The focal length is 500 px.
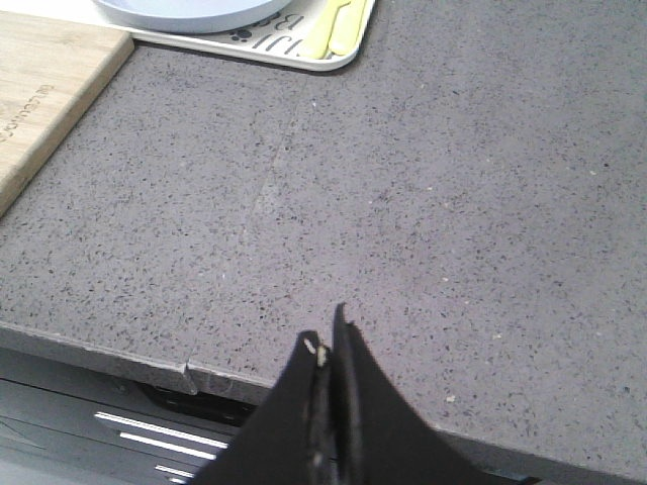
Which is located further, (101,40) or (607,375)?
(101,40)

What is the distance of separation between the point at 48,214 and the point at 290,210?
6.29 inches

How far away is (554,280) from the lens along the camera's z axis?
30.5cm

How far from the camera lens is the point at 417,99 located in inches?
15.96

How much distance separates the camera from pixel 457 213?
13.16 inches

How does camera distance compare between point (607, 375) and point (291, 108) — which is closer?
point (607, 375)

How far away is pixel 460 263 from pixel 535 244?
0.053 metres

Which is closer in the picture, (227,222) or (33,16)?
(227,222)

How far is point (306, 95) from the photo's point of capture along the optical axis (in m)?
0.406

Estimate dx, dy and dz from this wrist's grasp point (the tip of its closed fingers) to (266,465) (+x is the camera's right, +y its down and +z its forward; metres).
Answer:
(-0.010, -0.002, -0.052)

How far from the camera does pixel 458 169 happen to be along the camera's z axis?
0.359 metres

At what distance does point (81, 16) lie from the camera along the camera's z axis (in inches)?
18.49

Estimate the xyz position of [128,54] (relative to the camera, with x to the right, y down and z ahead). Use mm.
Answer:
(-165, -152, 432)

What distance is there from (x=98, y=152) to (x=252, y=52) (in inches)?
5.89

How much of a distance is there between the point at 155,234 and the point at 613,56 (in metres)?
0.419

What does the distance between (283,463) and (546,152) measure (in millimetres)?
362

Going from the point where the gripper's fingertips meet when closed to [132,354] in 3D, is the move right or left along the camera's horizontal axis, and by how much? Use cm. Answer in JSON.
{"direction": "left", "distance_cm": 10.5}

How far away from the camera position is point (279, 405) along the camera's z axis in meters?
0.081

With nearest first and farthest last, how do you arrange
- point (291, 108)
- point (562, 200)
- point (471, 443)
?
point (471, 443)
point (562, 200)
point (291, 108)

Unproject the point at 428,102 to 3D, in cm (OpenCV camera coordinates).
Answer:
(8.7, -10.4, 40.3)

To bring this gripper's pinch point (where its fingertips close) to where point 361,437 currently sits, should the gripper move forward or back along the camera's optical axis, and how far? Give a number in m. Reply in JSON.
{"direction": "back", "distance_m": 0.045}

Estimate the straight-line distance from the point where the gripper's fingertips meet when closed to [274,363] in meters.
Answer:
0.161

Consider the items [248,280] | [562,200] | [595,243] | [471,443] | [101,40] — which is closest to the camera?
[471,443]

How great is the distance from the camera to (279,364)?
270 millimetres

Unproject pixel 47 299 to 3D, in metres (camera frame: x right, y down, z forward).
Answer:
(-0.160, 0.040, 0.294)

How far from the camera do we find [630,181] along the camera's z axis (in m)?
0.355

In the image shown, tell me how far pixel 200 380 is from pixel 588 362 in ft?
0.697
